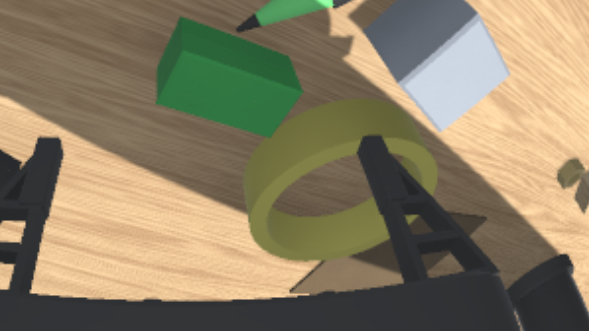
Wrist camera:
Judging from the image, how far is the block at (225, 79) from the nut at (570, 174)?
27.0cm.
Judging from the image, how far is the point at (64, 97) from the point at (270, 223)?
11.6cm.
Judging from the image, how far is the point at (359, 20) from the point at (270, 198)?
8.0cm.
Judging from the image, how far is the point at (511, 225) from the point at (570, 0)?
19.9cm.
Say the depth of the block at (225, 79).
13.4cm.
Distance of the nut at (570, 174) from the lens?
27.9cm.
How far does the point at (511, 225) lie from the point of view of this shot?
32.9cm.
